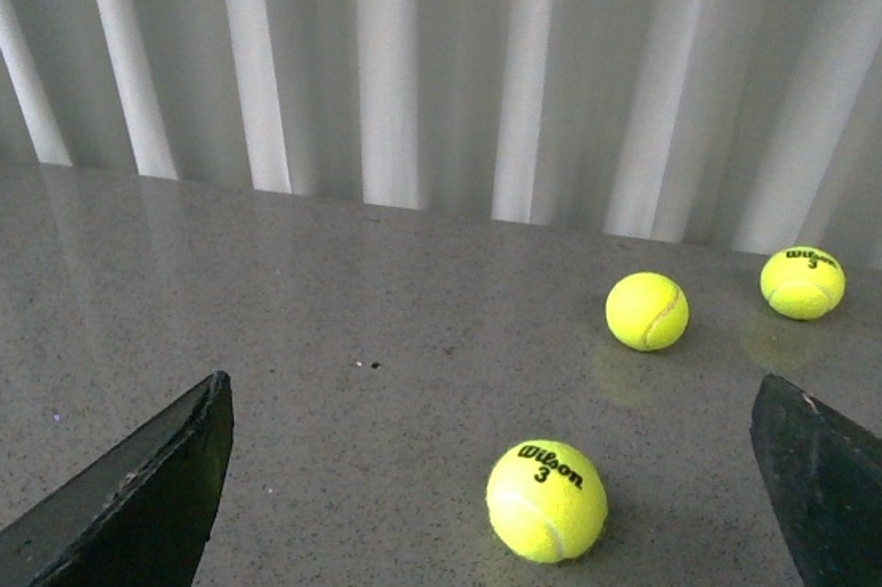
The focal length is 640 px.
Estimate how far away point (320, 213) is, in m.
0.747
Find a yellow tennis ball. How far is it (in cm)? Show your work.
Location: (545, 489)
Opposite edges: (502, 457), (590, 545)
Size in the image = sqrt((590 - 502)^2 + (545 - 457)^2) = 124 px
Physical size ≈ 6.6 cm
Depth = focal length * physical size / size in the image = 640 * 6.6 / 124 = 34.1 cm
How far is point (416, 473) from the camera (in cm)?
42.2
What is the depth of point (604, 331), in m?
0.564
